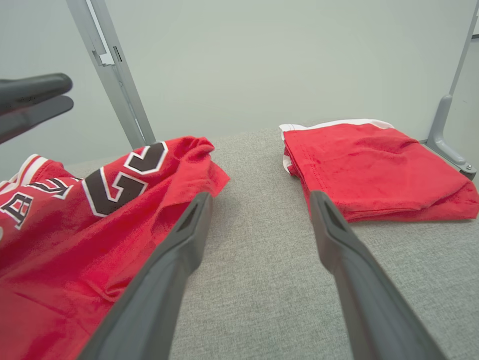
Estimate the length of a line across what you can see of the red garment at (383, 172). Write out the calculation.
Physical size ≈ 17.7 cm
Edges: (290, 172), (458, 172)
Apparent size = 458 - 290 = 168 px
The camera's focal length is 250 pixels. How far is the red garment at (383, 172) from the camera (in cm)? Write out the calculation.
Depth = focal length · physical size / apparent size = 250 · 17.7 / 168 = 26.3 cm
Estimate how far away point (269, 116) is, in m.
0.718
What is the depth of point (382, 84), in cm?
73.3
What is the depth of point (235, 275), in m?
0.206
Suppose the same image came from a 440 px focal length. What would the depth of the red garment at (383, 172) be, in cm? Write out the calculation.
Depth = focal length · physical size / apparent size = 440 · 17.7 / 168 = 46.4 cm
